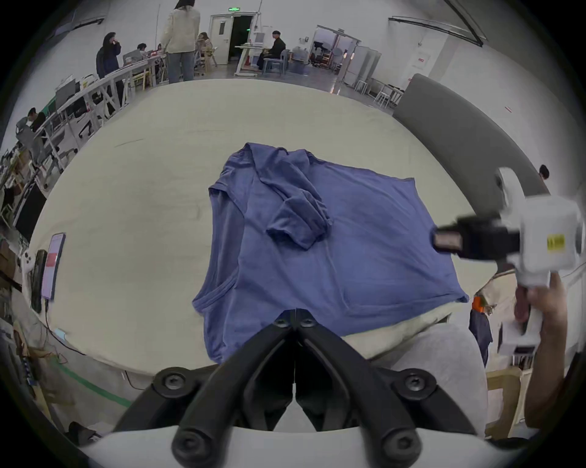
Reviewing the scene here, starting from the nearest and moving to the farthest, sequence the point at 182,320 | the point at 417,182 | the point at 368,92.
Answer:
1. the point at 182,320
2. the point at 417,182
3. the point at 368,92

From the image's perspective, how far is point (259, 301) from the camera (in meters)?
0.222

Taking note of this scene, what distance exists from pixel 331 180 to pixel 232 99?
616 millimetres

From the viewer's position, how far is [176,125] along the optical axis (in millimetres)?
407

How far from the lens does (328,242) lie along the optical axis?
0.985 feet

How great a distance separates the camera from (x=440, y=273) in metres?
0.322

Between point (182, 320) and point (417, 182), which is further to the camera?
point (417, 182)

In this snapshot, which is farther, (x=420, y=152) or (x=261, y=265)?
(x=420, y=152)

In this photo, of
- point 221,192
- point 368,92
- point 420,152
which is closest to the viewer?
point 221,192

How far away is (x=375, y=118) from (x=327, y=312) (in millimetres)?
1177

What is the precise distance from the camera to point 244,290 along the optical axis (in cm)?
22.1

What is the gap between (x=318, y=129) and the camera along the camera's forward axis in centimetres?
53.8

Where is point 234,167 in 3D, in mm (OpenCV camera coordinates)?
(-127, -145, 344)

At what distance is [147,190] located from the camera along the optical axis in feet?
0.899

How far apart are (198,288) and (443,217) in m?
0.725

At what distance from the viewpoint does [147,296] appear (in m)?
0.189

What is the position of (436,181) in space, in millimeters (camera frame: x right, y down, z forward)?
(678, -250, 615)

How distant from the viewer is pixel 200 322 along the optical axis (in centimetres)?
19.6

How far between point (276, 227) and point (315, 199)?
10.4 cm

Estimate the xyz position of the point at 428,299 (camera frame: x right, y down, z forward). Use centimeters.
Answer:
(28.8, 13.9, 28.2)

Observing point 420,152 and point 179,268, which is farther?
point 420,152

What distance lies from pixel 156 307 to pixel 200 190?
224 millimetres

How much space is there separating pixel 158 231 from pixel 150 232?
1.6 centimetres
